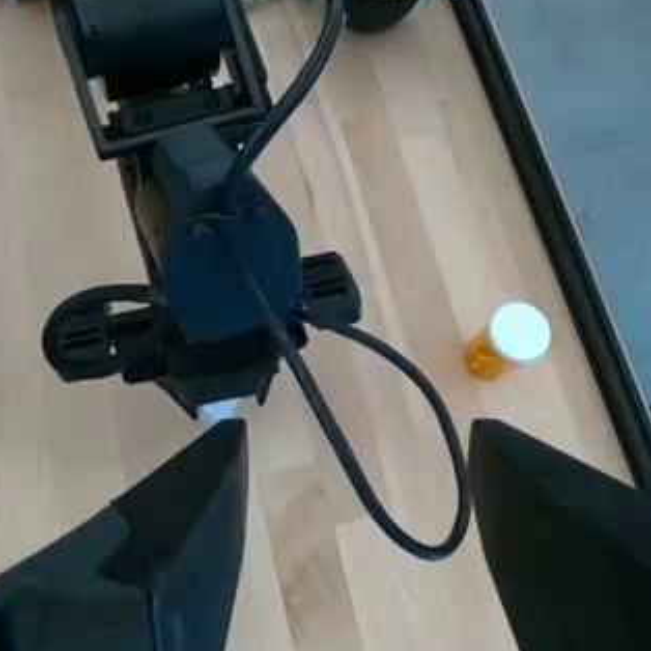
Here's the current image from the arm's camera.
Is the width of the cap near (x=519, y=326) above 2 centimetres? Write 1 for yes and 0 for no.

1

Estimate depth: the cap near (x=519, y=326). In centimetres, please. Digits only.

48.7

